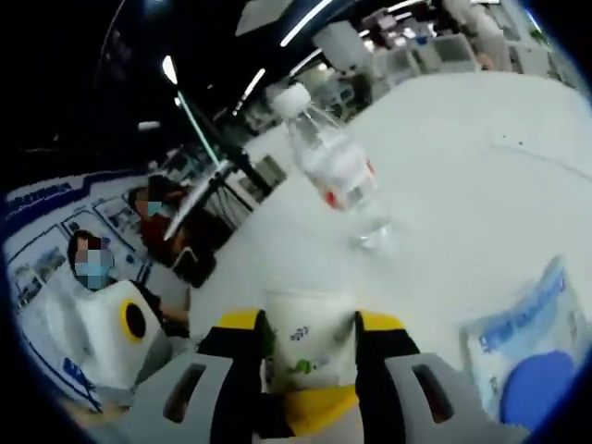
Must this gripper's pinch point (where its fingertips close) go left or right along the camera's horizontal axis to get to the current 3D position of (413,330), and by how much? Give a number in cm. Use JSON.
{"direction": "right", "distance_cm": 7.7}

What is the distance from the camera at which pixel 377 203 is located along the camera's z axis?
0.603 ft

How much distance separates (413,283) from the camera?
15.4 cm

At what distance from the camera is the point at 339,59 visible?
3.686 meters

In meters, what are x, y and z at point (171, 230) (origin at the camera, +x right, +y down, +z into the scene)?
(-0.356, 0.013, 0.433)

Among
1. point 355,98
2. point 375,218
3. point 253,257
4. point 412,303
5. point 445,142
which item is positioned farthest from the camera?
point 355,98

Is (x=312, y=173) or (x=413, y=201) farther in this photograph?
(x=413, y=201)

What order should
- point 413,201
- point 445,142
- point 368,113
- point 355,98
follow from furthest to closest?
1. point 355,98
2. point 368,113
3. point 445,142
4. point 413,201

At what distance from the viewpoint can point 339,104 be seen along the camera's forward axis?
306.2 cm

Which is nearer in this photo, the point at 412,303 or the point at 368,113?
the point at 412,303

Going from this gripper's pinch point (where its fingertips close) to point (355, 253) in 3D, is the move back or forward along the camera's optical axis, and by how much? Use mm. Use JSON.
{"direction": "forward", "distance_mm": 94}

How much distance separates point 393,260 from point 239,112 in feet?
17.780

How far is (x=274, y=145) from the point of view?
5.719ft

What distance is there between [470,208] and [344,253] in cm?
16.1

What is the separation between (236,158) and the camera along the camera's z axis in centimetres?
59.5

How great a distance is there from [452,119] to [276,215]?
432 mm

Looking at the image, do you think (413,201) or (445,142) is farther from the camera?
(445,142)

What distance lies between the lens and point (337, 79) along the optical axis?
2.692m

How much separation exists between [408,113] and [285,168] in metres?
1.584

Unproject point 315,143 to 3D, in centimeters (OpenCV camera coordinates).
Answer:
(0.8, -6.6, 14.7)

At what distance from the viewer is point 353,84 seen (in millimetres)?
2759

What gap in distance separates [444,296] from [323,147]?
6.33 inches

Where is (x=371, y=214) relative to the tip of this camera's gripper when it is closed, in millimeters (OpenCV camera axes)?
(54, -67, 58)

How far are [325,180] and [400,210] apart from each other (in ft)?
0.390

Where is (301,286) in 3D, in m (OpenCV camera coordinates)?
(-0.005, 0.076, 0.238)

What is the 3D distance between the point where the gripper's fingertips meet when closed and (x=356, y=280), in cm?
8.1

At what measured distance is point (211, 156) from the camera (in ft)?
1.409
